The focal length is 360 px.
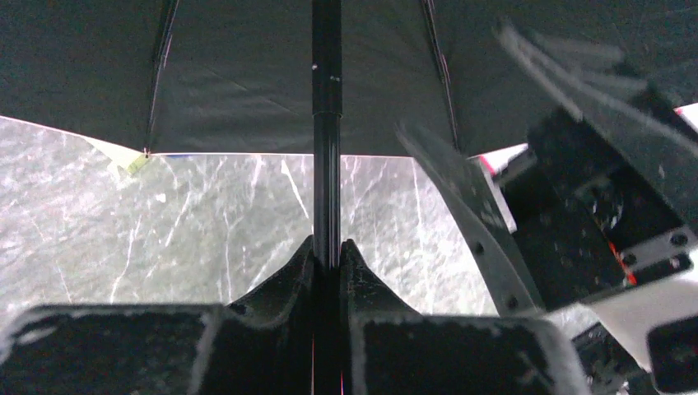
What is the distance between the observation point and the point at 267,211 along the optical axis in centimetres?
52.1

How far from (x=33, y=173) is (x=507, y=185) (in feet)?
1.908

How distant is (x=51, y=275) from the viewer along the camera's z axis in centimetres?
43.8

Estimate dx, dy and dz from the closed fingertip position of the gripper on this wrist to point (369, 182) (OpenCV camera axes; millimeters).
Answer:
(41, -45, 422)

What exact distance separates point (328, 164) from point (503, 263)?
4.92 inches

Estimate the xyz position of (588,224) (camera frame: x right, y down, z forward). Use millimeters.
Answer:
(120, 12, 177)

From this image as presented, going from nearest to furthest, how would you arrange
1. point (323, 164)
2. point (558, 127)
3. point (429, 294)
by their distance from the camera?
1. point (323, 164)
2. point (558, 127)
3. point (429, 294)

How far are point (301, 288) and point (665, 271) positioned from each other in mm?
169

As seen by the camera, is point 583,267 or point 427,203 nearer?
point 583,267

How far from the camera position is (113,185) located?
1.605 feet

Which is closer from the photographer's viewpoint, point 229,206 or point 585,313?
point 229,206

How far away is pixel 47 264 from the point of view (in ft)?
1.446

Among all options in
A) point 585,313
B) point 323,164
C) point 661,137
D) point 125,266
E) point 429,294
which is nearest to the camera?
point 323,164

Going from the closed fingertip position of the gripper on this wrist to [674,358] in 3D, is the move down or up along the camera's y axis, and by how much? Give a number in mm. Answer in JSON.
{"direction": "down", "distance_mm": 49}

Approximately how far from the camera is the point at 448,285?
0.540 meters

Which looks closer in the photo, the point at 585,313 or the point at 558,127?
the point at 558,127

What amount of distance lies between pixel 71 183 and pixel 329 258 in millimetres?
525

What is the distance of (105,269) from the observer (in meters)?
0.453

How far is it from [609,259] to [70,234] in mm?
566

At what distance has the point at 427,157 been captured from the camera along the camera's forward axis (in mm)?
188

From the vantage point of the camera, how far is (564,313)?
0.564 metres

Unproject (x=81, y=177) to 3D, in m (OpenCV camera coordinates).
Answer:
(-0.366, -0.031, 0.484)

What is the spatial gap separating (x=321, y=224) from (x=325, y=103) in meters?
0.039

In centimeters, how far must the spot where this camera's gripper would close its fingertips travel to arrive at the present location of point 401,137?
7.5

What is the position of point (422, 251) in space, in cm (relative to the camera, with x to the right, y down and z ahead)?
(11.5, 8.0, 55.0)

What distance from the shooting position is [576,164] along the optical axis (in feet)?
0.610

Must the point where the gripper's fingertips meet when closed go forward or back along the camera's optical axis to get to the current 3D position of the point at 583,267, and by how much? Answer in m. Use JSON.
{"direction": "forward", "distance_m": 0.026}
